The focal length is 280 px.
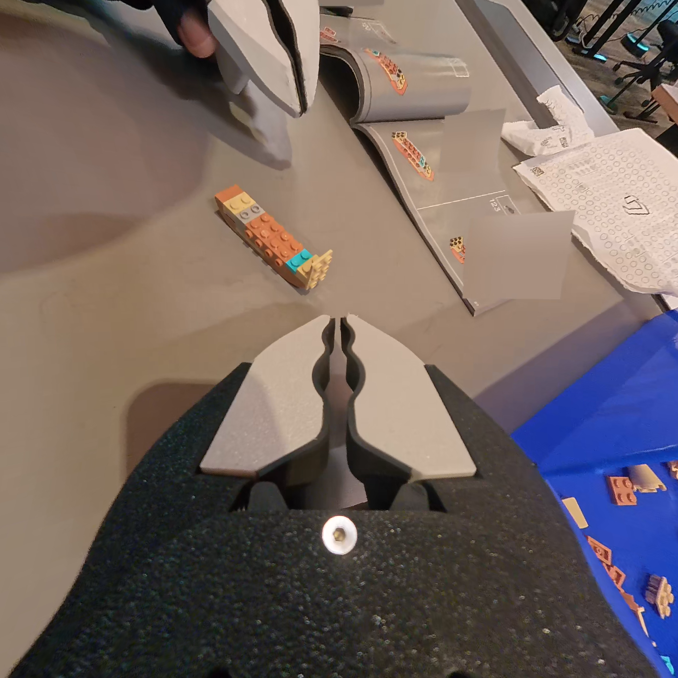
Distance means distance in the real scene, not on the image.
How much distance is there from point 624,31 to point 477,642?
672.8cm

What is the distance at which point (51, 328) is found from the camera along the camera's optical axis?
13.0 centimetres

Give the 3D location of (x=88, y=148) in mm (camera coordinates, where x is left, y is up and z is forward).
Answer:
(147, 112, 167)

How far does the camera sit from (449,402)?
0.269 feet

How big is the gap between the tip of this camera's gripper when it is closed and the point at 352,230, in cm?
9.0

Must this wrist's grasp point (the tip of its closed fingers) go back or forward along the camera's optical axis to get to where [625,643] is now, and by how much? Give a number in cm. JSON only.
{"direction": "back", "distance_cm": 10.2}

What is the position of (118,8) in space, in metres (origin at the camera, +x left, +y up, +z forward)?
(0.167, 0.250, 0.215)

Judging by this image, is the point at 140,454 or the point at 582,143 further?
the point at 582,143

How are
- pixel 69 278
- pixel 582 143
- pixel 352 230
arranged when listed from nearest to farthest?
pixel 69 278, pixel 352 230, pixel 582 143

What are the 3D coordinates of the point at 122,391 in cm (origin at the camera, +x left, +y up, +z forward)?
(9.8, -2.4, 12.9)

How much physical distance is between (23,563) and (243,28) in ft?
0.795

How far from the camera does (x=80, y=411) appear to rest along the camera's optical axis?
0.401 ft

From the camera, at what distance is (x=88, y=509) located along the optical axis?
0.112 m

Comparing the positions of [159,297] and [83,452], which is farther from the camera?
[159,297]

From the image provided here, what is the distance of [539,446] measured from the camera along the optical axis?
0.429 feet

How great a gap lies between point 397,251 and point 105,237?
17.7 centimetres

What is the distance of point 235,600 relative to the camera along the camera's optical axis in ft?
0.139

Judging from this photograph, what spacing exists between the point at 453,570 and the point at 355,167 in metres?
0.252

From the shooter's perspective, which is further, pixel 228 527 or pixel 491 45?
pixel 491 45

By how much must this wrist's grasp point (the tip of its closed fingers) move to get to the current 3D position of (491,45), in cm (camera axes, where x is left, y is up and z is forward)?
(-21.3, 39.9, 25.2)

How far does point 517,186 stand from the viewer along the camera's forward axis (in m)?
0.285

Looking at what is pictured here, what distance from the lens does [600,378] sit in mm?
182

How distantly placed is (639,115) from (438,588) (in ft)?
15.990

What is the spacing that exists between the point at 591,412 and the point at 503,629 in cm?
13.4

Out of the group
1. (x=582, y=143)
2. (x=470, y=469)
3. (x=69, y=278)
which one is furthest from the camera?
(x=582, y=143)

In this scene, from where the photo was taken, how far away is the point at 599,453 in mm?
95

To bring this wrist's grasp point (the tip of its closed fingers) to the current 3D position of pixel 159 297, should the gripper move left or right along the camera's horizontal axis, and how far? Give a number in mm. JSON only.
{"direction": "left", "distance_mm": 94}
